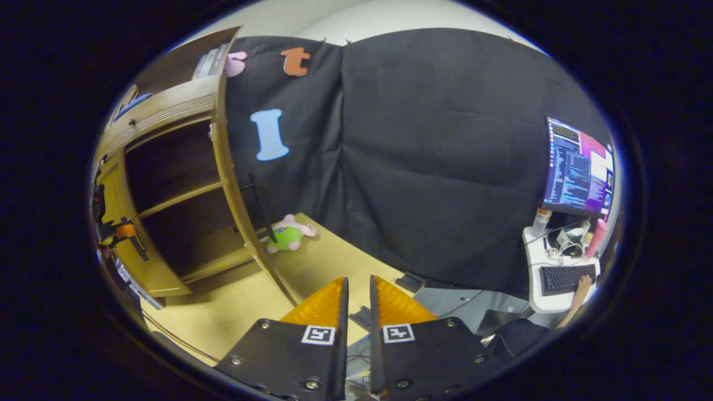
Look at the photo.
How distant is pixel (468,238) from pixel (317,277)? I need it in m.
approx. 0.748 meters

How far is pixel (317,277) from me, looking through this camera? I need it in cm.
approx. 53.8 centimeters

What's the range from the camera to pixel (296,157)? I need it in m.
approx. 0.934 meters

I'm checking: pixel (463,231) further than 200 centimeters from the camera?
no

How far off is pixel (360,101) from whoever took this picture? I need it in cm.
approx. 85.4 centimeters

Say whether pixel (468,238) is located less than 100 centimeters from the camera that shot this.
yes

